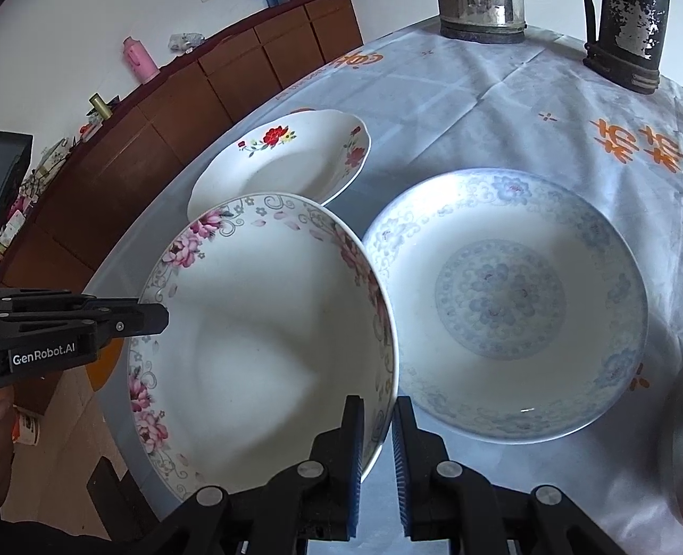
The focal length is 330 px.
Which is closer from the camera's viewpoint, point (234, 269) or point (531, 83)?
point (234, 269)

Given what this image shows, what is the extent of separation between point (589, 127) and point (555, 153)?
0.276 ft

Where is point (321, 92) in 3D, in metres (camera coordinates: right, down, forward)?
(-0.034, -0.262, 0.406)

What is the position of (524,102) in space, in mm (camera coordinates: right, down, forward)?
(198, -208, 291)

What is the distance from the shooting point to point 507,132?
26.7 centimetres

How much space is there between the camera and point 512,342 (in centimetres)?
16.5

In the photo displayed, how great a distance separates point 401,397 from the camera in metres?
0.108

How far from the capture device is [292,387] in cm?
15.6

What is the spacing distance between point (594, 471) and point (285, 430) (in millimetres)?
172

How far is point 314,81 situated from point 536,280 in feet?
1.412

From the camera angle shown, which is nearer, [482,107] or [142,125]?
[482,107]

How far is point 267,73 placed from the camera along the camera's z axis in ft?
5.741

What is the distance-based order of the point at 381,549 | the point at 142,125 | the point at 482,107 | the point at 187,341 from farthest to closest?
the point at 142,125 > the point at 482,107 > the point at 187,341 > the point at 381,549

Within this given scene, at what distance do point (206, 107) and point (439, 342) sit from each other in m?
1.967

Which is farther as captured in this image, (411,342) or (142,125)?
(142,125)

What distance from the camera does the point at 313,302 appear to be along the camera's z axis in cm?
16.3

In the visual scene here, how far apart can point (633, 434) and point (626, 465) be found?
20 millimetres

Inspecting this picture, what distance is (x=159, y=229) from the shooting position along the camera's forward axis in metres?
0.339

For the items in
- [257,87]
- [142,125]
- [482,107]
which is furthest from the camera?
[257,87]

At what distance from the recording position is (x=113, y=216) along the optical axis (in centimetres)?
150.0

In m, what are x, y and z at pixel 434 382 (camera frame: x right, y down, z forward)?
(0.049, 0.055, 0.161)

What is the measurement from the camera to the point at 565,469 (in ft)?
0.396

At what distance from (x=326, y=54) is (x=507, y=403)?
2475 mm
